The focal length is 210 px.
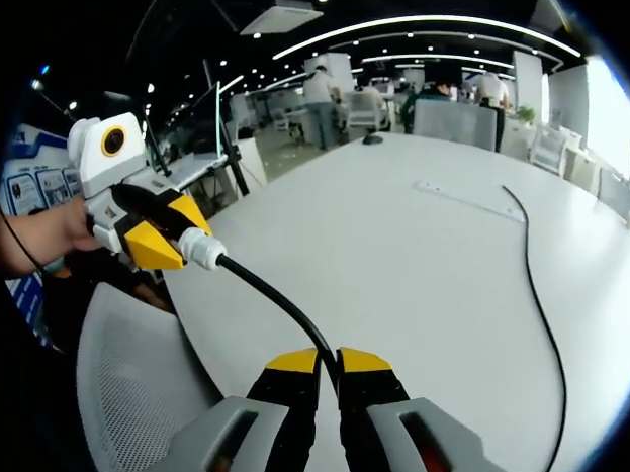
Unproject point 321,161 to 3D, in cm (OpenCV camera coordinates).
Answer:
(2.2, -29.0, 79.3)

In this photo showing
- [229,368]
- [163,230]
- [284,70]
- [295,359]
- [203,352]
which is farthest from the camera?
[284,70]

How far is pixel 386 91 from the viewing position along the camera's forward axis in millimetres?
2916

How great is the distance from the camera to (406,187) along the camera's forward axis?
19.99 inches

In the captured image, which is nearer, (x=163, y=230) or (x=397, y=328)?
(x=163, y=230)

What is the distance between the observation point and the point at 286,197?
585 mm

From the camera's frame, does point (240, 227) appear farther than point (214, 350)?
Yes

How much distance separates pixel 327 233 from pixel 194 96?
5841 mm

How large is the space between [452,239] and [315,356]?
34.6cm

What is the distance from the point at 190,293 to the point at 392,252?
382 mm

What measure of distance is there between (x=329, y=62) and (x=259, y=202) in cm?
525.2

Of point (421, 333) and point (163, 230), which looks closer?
point (163, 230)

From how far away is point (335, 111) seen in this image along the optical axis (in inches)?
128.22

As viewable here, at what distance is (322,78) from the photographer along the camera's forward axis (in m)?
2.918

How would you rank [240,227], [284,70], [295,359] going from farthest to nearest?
[284,70] > [240,227] > [295,359]

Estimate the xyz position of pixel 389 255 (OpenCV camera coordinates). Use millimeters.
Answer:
(122, 31, 333)

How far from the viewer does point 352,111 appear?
274.9cm

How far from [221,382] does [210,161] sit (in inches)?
23.18

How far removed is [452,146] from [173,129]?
217.05 inches

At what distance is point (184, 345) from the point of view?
0.270 meters

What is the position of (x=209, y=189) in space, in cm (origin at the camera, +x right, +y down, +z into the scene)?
(-129.6, -58.3, 237.2)

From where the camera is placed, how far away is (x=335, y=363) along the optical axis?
0.097 m

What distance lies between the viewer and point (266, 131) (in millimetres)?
4758
